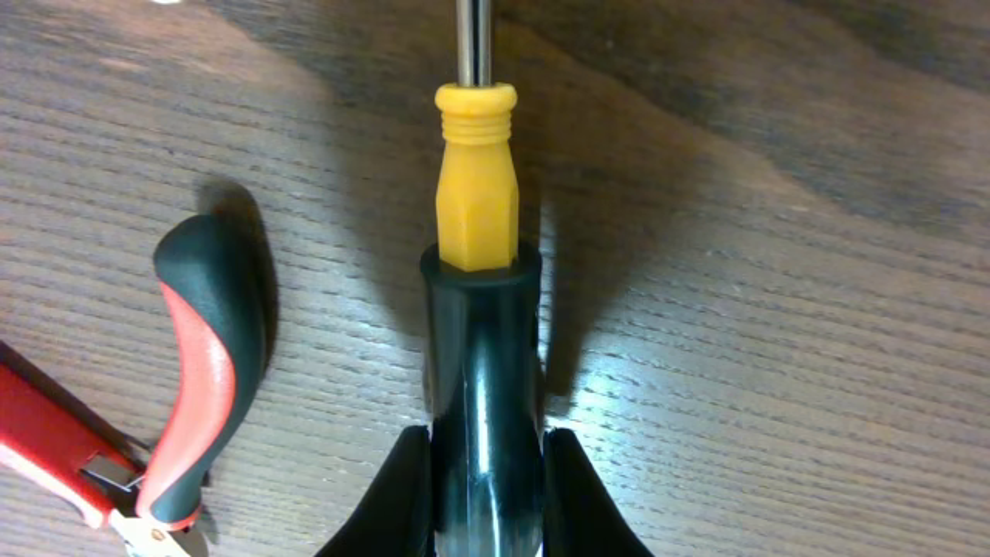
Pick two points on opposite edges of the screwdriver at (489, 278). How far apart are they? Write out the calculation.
Physical size ≈ 1.6 cm
Edge pixels: (426, 279), (539, 278)
Size in the image = sqrt((539 - 426)^2 + (279 - 278)^2) = 113 px
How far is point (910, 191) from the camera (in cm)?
7.6
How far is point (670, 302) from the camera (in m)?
0.089
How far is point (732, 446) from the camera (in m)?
0.105
